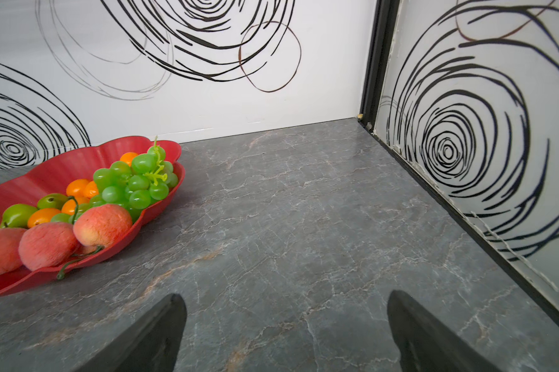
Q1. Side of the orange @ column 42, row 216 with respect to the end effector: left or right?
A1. Left

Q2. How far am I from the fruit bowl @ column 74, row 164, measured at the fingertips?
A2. 40.9 centimetres

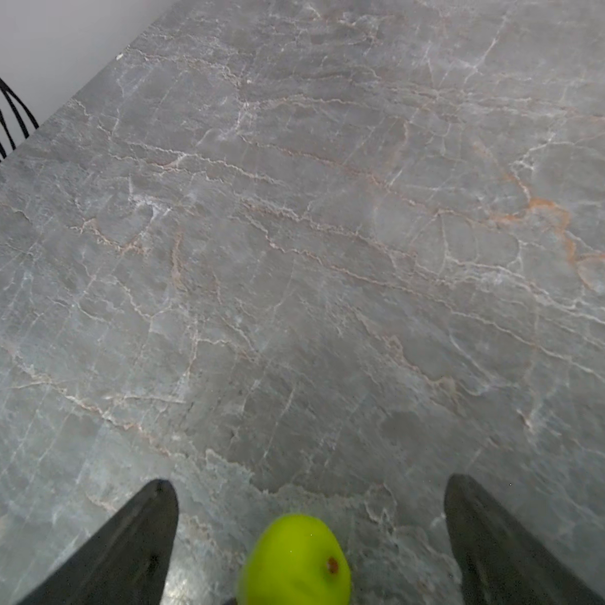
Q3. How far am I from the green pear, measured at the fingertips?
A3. 1.7 centimetres

